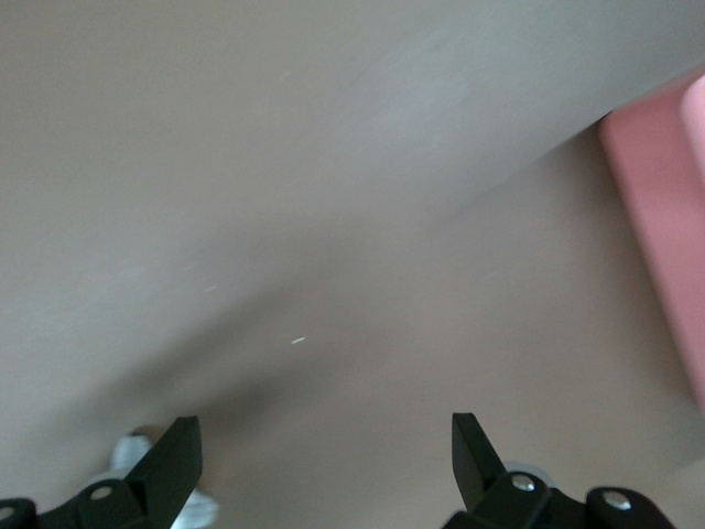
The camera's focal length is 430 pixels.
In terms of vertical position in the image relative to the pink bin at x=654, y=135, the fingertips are further down.
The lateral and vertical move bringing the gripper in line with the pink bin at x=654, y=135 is 213 mm right and 133 mm up.
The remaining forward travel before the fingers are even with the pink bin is 134 mm.
